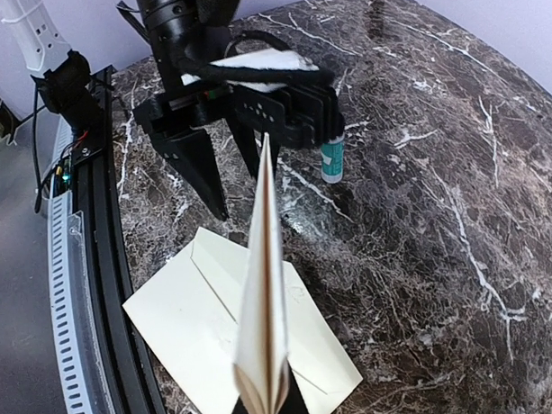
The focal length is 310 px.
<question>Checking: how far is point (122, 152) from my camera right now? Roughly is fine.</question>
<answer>That's 42 cm.</answer>
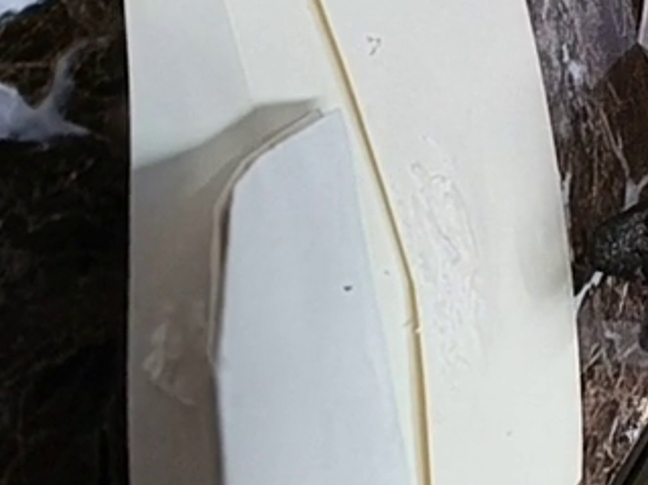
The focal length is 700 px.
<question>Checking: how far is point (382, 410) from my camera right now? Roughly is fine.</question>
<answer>That's 15 cm.</answer>
